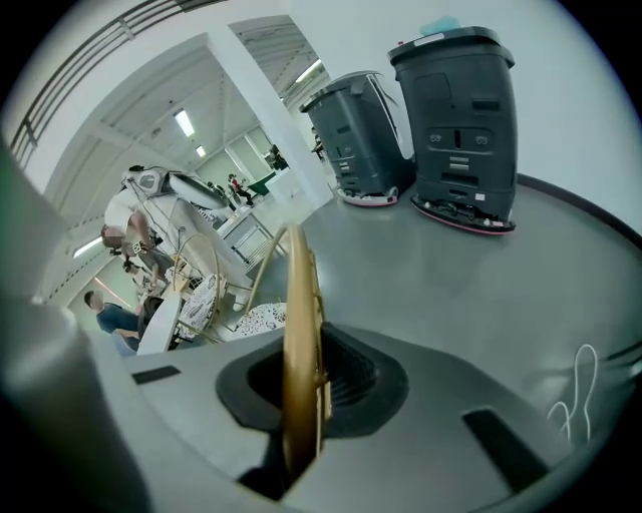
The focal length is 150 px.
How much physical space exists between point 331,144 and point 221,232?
4.492 feet

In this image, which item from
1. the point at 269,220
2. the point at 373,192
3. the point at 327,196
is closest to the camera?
the point at 373,192

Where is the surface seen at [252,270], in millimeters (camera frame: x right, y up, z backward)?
(-802, -201, -1695)

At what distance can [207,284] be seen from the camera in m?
0.812

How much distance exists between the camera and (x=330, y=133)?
103.6 cm

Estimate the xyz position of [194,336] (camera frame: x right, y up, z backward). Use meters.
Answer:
(-0.628, -0.415, -0.568)

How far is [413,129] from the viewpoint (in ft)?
2.018

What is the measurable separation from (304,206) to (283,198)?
1026mm

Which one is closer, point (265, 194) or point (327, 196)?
point (327, 196)

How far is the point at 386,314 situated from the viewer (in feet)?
2.367

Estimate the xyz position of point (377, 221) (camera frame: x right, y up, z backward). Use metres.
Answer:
(0.466, 0.253, -1.173)

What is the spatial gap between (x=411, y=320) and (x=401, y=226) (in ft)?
2.177

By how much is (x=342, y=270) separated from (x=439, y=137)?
976mm

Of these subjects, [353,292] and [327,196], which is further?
[327,196]

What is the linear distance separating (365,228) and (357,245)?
180 mm

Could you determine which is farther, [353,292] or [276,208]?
[276,208]

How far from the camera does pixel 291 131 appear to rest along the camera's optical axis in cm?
126.2

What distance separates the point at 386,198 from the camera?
1172mm

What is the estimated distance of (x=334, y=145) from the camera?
1.109 meters

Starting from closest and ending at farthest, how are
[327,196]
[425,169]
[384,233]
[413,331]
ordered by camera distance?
[413,331]
[425,169]
[384,233]
[327,196]

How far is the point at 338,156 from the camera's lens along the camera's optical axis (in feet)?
3.872

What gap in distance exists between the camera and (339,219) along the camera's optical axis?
4.751ft

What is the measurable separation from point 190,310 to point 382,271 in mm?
1146
